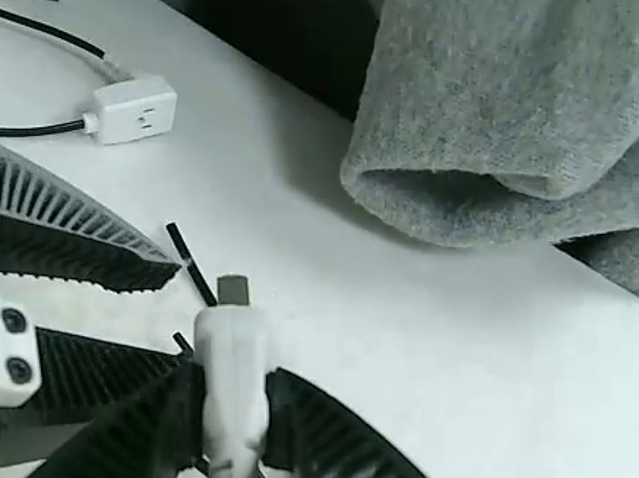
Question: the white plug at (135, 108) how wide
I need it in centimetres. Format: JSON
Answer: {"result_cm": 3.4}

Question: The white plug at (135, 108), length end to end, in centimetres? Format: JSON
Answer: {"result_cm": 5.7}

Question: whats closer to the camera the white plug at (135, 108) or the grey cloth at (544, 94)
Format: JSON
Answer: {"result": "grey cloth"}

